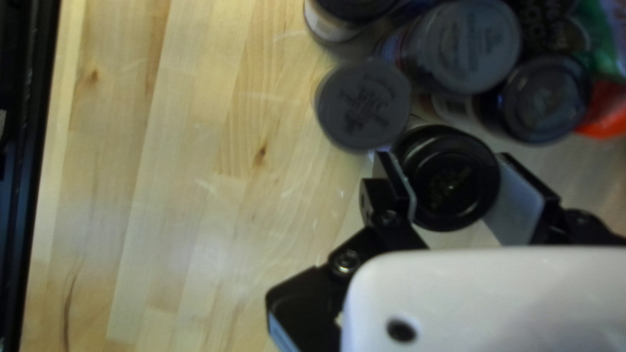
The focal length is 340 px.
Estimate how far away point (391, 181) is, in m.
0.145
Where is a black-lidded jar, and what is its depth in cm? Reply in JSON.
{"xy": [447, 179], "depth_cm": 15.4}
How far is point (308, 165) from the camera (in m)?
0.275
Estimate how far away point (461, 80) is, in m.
0.150
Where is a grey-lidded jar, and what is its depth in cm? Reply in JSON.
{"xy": [363, 104], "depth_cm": 15.2}
